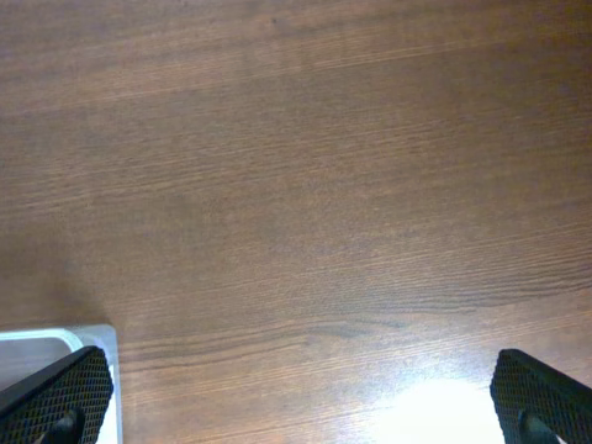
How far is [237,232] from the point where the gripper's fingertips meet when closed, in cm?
31.2

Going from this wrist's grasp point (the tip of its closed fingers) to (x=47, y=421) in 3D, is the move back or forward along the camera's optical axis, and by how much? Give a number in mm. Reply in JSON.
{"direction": "back", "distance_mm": 22}

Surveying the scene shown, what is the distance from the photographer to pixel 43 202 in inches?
15.48

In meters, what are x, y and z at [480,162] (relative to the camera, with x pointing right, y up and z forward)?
(0.196, 0.064, 0.424)

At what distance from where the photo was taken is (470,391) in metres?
0.40

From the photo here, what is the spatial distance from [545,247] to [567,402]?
412 mm

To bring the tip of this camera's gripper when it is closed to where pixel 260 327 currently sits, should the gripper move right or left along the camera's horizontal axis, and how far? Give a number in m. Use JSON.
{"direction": "left", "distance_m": 0.035}

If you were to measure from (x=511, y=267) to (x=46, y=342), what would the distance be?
468mm

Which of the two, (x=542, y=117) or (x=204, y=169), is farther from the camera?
(x=542, y=117)

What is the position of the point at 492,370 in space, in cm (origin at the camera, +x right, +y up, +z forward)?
(19.9, -15.0, 40.2)

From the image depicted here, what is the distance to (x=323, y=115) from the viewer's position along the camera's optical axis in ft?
1.37

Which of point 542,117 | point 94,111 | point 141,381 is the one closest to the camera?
point 141,381

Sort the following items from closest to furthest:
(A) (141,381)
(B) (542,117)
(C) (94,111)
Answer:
(A) (141,381) → (C) (94,111) → (B) (542,117)

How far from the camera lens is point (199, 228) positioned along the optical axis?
399 millimetres

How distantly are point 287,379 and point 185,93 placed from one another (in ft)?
1.00

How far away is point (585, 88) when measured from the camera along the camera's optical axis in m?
0.44

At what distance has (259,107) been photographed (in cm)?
41.6

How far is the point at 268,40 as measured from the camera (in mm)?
424

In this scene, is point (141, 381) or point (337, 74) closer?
point (141, 381)

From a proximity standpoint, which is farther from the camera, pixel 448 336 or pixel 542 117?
pixel 542 117

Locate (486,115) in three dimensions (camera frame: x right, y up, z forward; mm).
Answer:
(206, 116, 430)

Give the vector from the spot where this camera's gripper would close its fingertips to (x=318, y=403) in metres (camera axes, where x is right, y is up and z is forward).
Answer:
(0.022, -0.142, 0.294)

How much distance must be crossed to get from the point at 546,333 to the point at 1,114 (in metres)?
0.60

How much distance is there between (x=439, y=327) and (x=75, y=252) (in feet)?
1.21

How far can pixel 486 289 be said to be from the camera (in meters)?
0.41

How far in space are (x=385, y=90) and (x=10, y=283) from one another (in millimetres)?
423

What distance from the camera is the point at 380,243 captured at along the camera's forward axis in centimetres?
40.8
